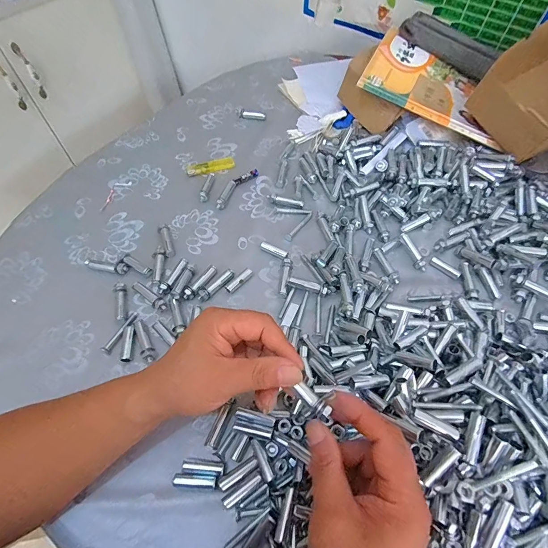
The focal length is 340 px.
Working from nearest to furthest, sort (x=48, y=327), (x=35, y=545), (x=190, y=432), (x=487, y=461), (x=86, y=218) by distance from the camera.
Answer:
1. (x=487, y=461)
2. (x=190, y=432)
3. (x=48, y=327)
4. (x=86, y=218)
5. (x=35, y=545)

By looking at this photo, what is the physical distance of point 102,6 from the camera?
3.174 feet

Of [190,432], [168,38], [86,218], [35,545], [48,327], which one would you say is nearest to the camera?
[190,432]

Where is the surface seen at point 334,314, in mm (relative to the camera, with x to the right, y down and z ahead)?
(72, 48, 398)

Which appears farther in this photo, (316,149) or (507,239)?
(316,149)

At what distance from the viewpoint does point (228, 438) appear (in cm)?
32.7

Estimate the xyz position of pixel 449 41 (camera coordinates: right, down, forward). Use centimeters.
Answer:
(29.0, -38.3, 55.6)

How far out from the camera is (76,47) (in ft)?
3.166

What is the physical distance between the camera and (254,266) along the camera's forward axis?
0.438 m

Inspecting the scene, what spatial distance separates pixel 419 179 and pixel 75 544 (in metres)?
0.566

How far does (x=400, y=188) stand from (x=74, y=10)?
1.033 m

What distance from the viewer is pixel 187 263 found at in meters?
0.434

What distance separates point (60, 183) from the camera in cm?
52.4

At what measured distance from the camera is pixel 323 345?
0.375 m

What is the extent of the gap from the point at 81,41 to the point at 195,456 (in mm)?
1163

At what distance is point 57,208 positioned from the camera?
494 millimetres

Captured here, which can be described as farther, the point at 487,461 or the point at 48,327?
the point at 48,327

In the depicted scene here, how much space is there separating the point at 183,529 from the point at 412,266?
1.233 feet

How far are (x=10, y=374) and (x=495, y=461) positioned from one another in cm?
48.0

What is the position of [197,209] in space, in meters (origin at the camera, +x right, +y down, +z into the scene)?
(-0.112, -0.094, 0.492)

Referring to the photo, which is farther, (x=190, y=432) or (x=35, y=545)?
(x=35, y=545)

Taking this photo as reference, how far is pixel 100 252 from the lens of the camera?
0.457 meters

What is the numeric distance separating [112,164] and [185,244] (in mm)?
217
